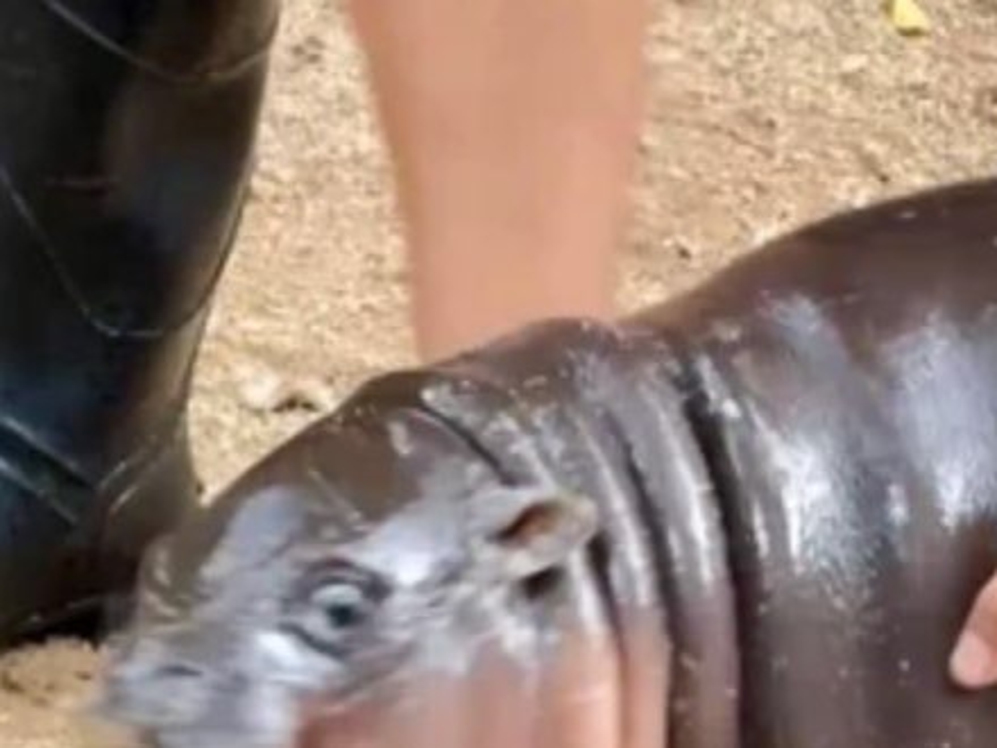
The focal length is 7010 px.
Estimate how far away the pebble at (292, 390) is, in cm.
348.9
